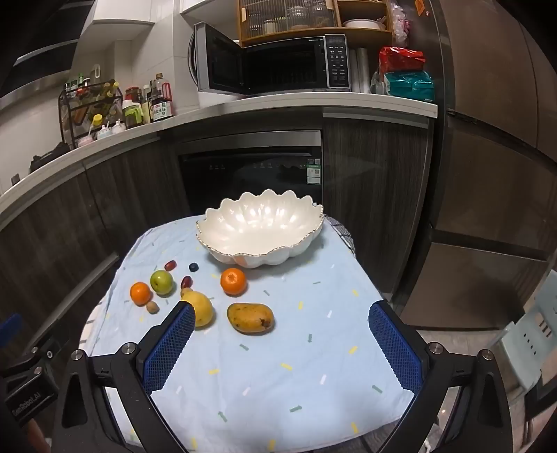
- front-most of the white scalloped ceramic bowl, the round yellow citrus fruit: round yellow citrus fruit
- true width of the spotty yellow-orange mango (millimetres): 48
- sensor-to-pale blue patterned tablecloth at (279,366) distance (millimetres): 247
